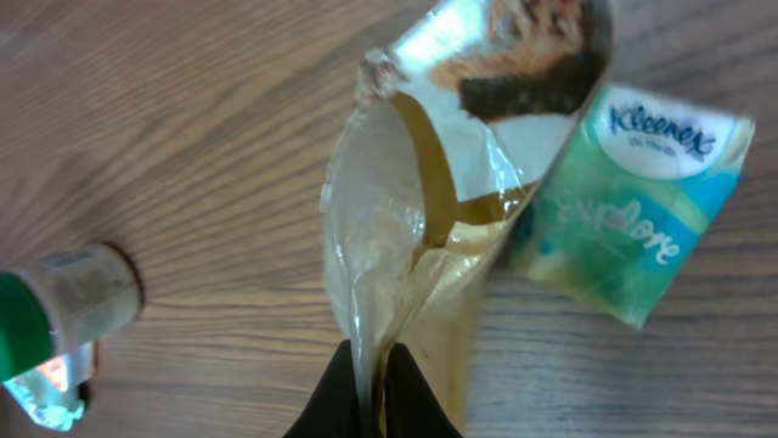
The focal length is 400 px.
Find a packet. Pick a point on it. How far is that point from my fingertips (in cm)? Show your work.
Where the fingertips would meet: pixel (384, 362), depth ≈ 9.5 cm
Packet: pixel (641, 180), depth ≈ 12.4 cm
Forward = object depth − fingertip depth = 12.4 − 9.5 = 2.9 cm
Right of the fingertips ≈ 8.1 cm
Down from the fingertips ≈ -4.6 cm
Distance = √(forward² + right² + down²) = √(2.9² + 8.1² + (-4.6)²) = 9.8 cm
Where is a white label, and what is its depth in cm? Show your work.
Location: (663, 138)
Edges: (649, 177), (670, 99)
Apparent size = √((670 − 649)² + (177 − 99)²) = 81 px
Physical size ≈ 2.4 cm
Depth = focal length × physical size ÷ apparent size = 400 × 2.4 ÷ 81 = 11.9 cm
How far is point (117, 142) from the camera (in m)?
0.265
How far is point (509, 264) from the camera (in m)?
0.178
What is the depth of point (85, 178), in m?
0.290
